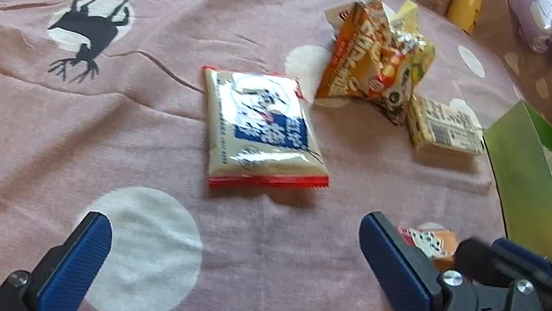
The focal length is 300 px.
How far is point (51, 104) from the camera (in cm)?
16.1
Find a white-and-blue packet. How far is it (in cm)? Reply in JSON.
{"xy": [262, 129], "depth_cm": 18.3}
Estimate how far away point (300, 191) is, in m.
0.179
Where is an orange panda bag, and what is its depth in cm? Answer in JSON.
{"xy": [364, 60], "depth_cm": 19.9}
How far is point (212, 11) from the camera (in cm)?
24.3
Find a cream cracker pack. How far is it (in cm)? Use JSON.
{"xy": [444, 126], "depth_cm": 23.1}
